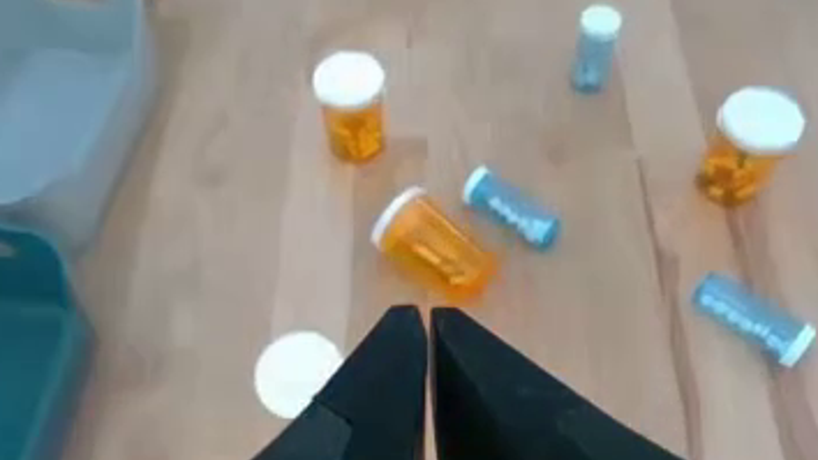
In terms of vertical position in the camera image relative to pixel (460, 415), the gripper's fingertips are further up.
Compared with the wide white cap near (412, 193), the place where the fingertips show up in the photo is lower.
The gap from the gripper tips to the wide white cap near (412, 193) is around 340mm.
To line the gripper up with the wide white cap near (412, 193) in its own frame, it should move 20mm to the right and 86mm down.
